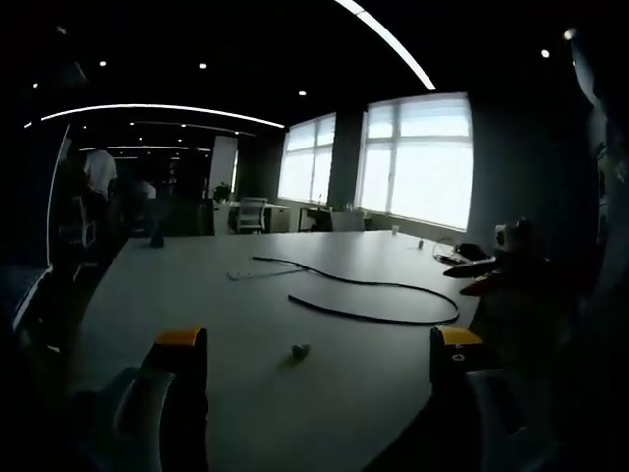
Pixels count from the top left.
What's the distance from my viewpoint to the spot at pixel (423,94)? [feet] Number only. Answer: 7.1
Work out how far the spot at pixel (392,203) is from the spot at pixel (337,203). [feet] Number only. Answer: 3.8
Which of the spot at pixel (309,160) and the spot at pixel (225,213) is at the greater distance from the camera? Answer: spot at pixel (309,160)
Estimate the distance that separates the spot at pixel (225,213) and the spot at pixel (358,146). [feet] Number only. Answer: 8.5
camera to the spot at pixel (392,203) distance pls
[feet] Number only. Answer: 9.4
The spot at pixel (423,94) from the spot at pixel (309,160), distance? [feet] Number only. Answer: 9.4
